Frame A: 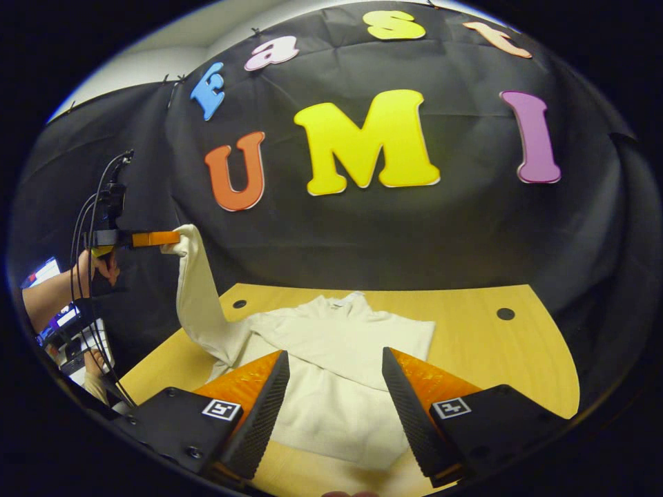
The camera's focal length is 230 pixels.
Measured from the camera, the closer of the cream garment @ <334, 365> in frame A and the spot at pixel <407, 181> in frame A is the cream garment @ <334, 365> in frame A.
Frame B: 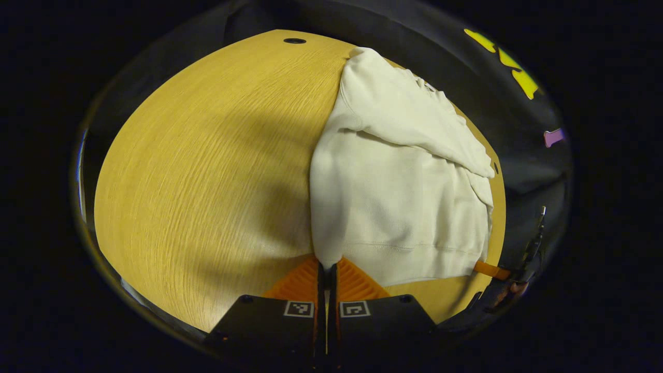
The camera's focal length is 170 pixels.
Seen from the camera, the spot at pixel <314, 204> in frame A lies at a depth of 644mm.
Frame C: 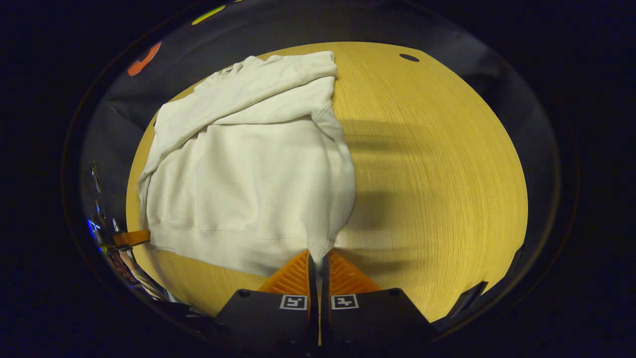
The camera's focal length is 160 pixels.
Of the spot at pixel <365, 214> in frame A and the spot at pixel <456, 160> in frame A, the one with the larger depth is the spot at pixel <365, 214> in frame A.
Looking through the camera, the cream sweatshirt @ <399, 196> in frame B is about 162mm away.
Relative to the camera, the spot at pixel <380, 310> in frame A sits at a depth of 599mm.
